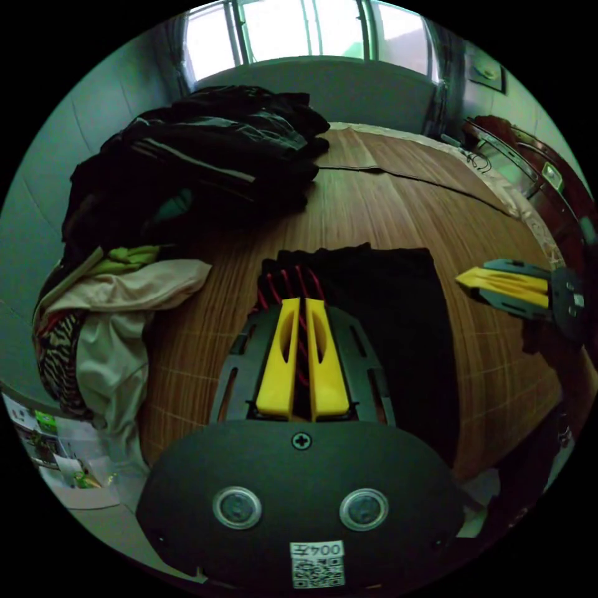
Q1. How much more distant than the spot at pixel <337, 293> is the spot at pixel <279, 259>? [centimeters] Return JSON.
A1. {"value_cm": 5.1}

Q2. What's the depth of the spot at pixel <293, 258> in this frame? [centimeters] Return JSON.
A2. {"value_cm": 27.3}

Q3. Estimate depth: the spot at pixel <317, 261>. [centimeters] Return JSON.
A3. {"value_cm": 25.3}

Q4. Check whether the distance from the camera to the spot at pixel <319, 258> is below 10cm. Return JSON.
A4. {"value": false}

